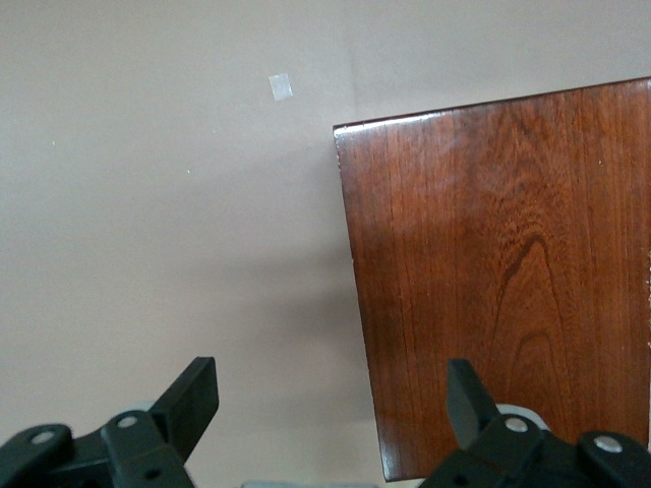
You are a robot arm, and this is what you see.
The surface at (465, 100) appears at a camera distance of 50.3 cm.
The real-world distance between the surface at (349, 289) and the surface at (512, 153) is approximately 30.0 cm.
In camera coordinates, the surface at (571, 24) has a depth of 48.3 cm.
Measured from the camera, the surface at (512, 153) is 31.8 cm away.
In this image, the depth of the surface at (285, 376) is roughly 58.8 cm.
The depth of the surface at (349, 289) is 55.7 cm.
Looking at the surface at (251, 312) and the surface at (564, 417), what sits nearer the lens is the surface at (564, 417).
